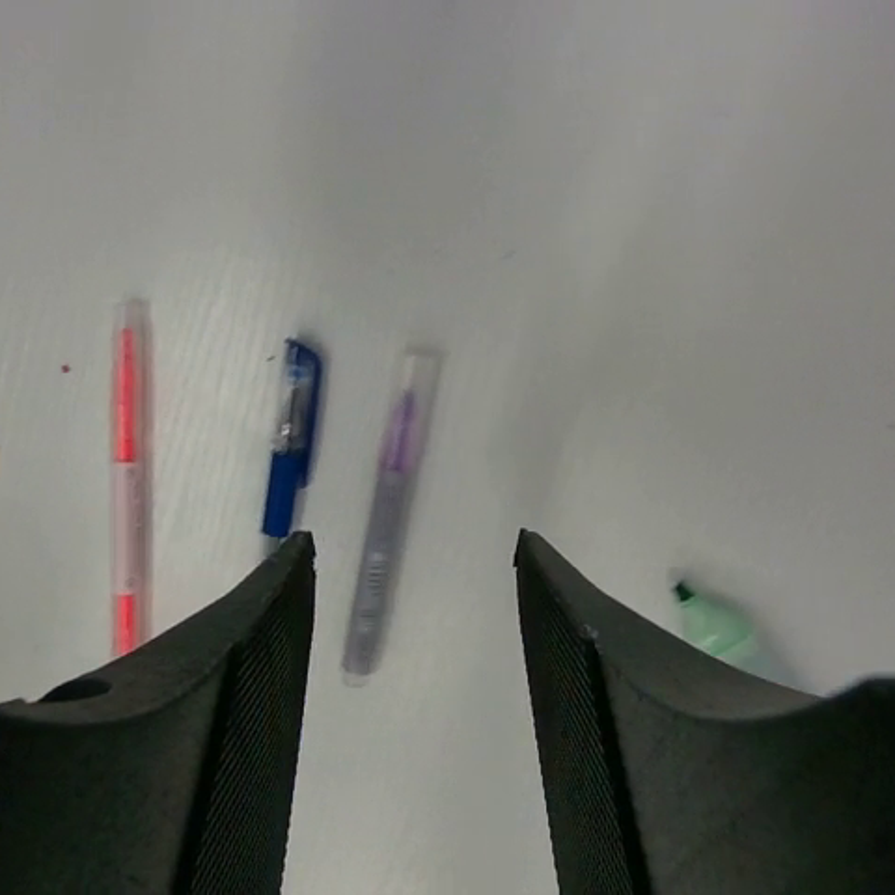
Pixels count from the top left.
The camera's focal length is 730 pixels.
(1) If you cut the photo vertically between the red pen @ [131, 345] and the purple pen @ [403, 439], would the purple pen @ [403, 439] be on the right-hand piece?
Solution: yes
(2) If this photo were flipped vertically, which side of the red pen @ [131, 345] would the purple pen @ [403, 439] appear on, right or left?
Solution: right
